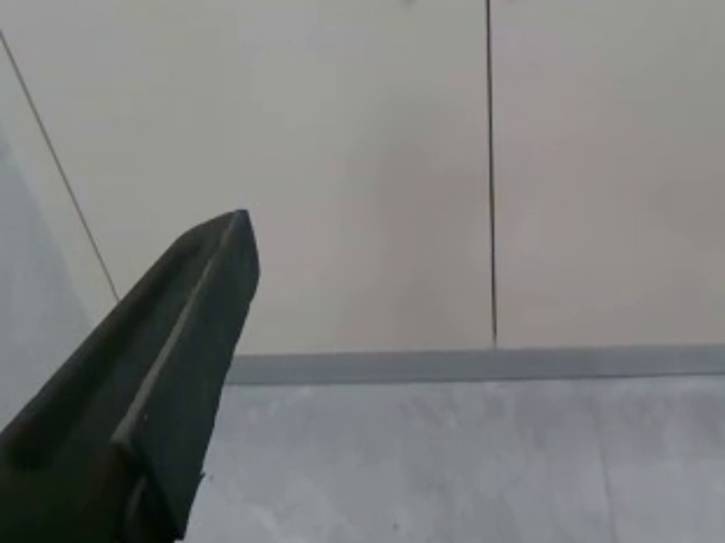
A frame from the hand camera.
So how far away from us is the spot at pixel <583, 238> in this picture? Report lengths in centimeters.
Maybe 76.5cm.
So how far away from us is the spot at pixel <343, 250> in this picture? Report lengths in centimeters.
Maybe 81.0cm.
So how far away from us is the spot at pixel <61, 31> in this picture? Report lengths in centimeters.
Maybe 68.4cm.
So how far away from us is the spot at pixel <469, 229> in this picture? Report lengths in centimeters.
Maybe 77.4cm.
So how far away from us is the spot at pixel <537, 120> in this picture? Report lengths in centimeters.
Maybe 68.0cm.
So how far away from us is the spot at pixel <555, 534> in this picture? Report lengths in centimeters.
Maybe 83.5cm.
